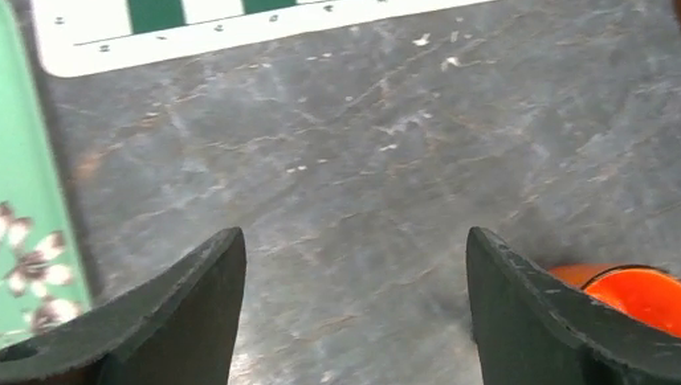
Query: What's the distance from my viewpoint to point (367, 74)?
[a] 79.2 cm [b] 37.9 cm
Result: b
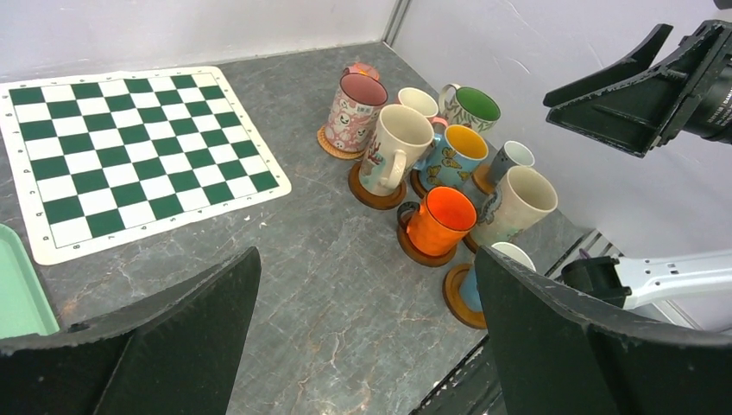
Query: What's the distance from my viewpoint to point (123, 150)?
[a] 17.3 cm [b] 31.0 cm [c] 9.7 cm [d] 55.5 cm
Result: d
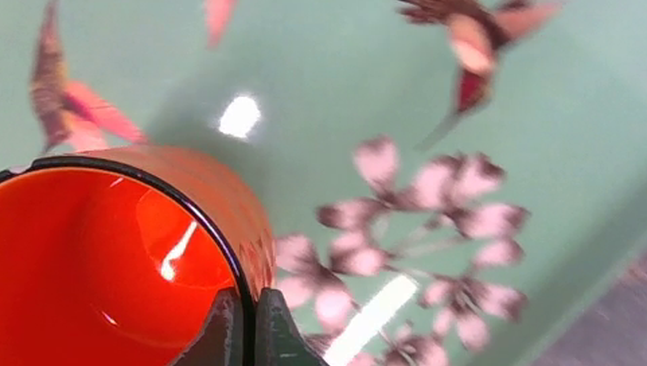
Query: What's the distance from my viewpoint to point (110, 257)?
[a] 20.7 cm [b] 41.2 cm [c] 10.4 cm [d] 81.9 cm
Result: a
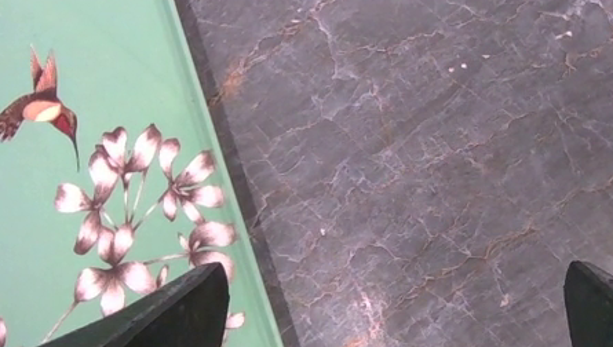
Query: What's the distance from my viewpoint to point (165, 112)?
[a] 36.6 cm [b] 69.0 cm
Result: a
